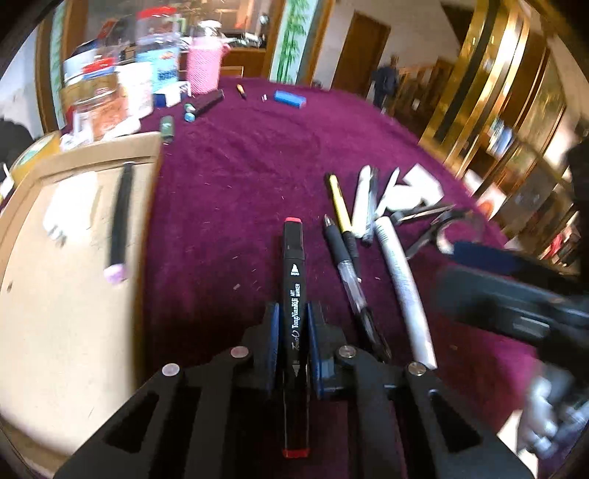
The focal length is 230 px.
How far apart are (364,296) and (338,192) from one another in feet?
0.380

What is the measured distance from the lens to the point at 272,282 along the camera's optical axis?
0.158 m

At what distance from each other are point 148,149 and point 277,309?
225 millimetres

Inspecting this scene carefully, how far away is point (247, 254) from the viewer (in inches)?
6.63

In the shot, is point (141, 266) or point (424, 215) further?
point (424, 215)

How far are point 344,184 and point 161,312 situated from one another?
231 mm

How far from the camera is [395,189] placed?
23.5 cm

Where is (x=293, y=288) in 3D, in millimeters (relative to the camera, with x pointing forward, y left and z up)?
(129, 0, -23)

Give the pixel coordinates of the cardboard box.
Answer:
(66,228)

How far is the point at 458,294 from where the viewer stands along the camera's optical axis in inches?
2.62

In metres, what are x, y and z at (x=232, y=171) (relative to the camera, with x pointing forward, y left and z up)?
(0.230, 0.066, 0.083)

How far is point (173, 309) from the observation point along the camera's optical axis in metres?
0.128

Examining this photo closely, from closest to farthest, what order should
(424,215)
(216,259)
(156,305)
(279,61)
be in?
(156,305)
(216,259)
(424,215)
(279,61)

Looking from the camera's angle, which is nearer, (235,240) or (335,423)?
(335,423)

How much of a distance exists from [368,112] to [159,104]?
54.5 cm

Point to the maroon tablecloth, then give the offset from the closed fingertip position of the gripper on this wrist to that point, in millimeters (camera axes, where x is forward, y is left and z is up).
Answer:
[236,177], offset (93, 60, 109)

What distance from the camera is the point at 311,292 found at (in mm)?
160

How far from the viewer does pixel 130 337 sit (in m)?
0.107

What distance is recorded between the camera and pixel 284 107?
0.407 meters
